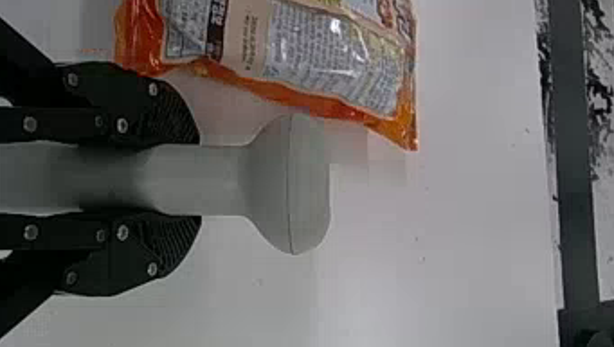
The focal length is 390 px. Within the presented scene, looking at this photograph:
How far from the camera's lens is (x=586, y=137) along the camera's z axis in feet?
6.497

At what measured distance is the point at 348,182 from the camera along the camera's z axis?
33.2 cm

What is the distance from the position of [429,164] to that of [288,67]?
0.640 feet

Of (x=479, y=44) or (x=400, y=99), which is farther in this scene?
(x=479, y=44)

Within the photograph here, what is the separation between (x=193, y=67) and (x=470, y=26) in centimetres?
32.9

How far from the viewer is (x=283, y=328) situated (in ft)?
0.955

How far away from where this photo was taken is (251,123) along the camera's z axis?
29.5 centimetres

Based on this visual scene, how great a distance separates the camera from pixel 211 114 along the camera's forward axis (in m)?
0.281

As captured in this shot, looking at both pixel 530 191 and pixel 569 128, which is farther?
pixel 569 128

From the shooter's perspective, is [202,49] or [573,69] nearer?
[202,49]

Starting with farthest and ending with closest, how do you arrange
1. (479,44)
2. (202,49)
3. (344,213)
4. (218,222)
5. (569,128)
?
1. (569,128)
2. (479,44)
3. (344,213)
4. (218,222)
5. (202,49)

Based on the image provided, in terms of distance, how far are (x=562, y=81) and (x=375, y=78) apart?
82.57 inches

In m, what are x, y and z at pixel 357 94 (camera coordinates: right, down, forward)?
(0.037, -0.058, 0.283)

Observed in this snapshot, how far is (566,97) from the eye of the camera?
192.6 centimetres

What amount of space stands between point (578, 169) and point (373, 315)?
2070 mm

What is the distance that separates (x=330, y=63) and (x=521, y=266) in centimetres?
33.6

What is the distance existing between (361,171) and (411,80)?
8.7cm

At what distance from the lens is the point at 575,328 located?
5.819ft

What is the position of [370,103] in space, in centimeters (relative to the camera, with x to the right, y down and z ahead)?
(4.7, -5.2, 29.0)

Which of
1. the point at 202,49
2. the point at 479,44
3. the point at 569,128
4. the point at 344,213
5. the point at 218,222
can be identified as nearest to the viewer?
the point at 202,49

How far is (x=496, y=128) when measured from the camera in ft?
1.428

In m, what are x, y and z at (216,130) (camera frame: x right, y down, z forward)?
(-0.064, -0.031, 0.281)

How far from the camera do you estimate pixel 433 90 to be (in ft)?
1.291
